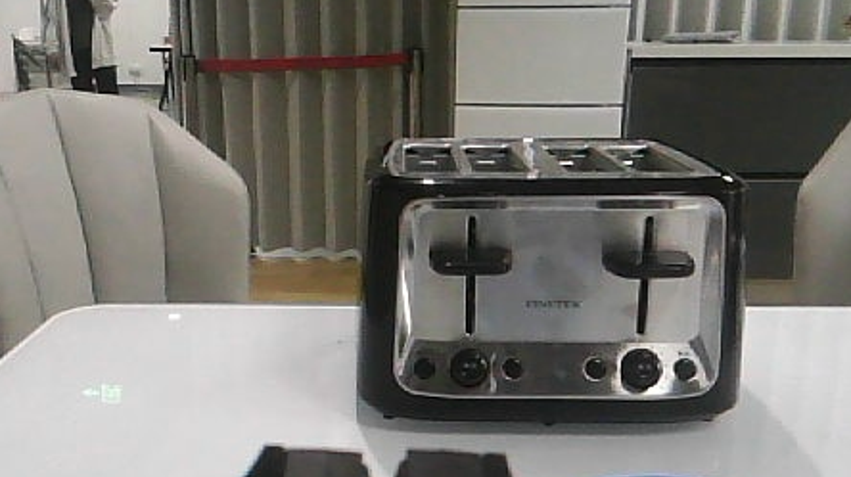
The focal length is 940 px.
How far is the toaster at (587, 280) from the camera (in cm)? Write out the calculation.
Real size ≈ 24.8 cm
Opposite edges: (362, 277), (741, 283)
Size in pixels = √((741 - 362)² + (283 - 277)²) = 379 px
Distance from the camera = focal length × real size / size in pixels = 940 × 24.8 / 379 = 61.5 cm
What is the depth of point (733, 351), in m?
0.63
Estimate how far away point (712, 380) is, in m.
0.63
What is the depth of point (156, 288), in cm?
164.9
